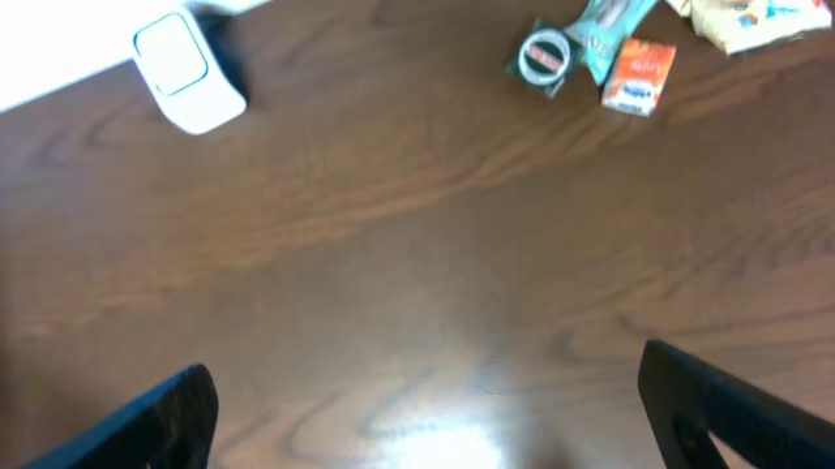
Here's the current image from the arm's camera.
The small orange carton is roughly 5.2 centimetres across.
The true length of the small orange carton, not its pixel size, is 7.6 centimetres.
Taking depth into account, the small orange carton at column 633, row 89 and the crinkled turquoise plastic packet at column 609, row 20 are 8.3 centimetres apart.
